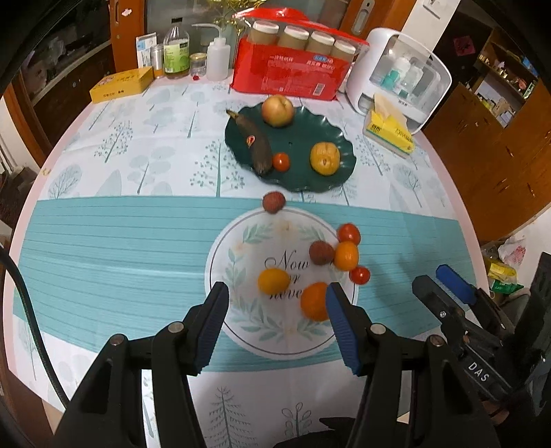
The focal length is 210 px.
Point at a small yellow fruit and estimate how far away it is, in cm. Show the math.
Pixel: (274, 280)
Edge pixels: (258, 285), (289, 277)
Span in the image = sqrt((289 - 258)^2 + (285 - 277)^2) = 32 px
Physical span: about 3.7 cm
Distance from the camera = focal length * physical span / span in the image = 210 * 3.7 / 32 = 24.3 cm
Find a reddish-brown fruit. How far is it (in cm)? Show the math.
Pixel: (274, 200)
Edge pixels: (264, 209), (282, 194)
Span in the image = sqrt((282 - 264)^2 + (209 - 194)^2) = 23 px
Physical span: about 3.2 cm
Distance from the camera = focal length * physical span / span in the image = 210 * 3.2 / 23 = 29.2 cm
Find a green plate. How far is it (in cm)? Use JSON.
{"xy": [295, 139], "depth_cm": 37.5}
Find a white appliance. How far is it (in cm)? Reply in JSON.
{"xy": [400, 77], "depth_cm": 40.7}
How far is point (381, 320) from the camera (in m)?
0.260
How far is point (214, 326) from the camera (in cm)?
9.0
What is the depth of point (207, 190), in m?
0.295
